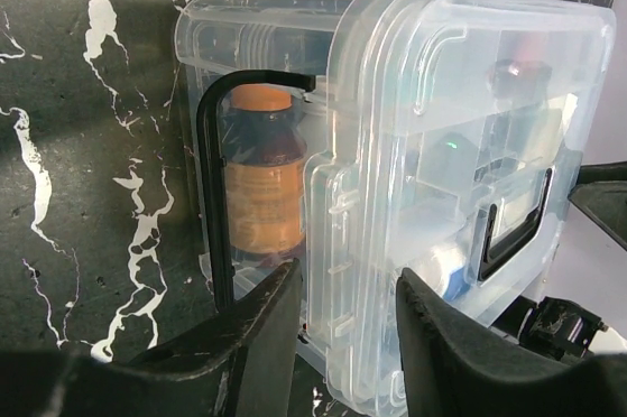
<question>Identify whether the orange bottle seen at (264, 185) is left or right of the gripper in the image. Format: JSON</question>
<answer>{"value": "left"}</answer>
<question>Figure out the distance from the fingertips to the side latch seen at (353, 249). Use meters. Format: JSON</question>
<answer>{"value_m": 0.014}</answer>
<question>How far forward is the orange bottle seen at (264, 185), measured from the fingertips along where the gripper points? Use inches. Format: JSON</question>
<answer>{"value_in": 2.5}</answer>
